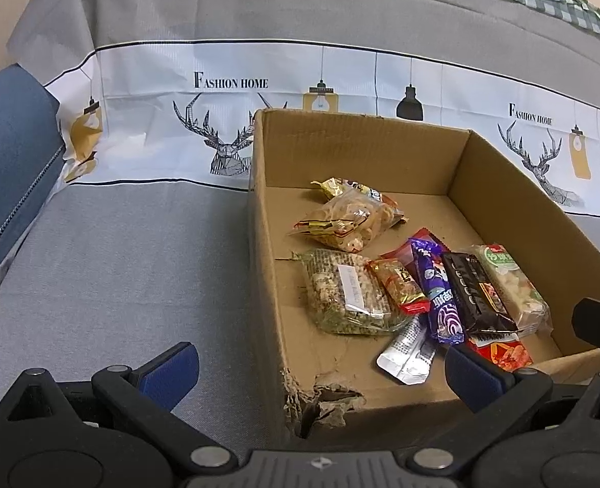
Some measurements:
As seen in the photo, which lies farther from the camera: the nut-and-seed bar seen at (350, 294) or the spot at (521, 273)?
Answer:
I think the spot at (521, 273).
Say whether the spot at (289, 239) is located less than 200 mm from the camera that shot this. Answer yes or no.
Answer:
no
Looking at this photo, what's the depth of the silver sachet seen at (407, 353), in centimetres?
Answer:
It's 28.1 cm away.
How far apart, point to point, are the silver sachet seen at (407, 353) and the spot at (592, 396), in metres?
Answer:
It's about 0.222 m.
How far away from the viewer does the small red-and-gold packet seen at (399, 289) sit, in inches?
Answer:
Looks like 11.5 in.
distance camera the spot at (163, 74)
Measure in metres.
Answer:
The camera is 0.549 m from the spot at (163, 74).
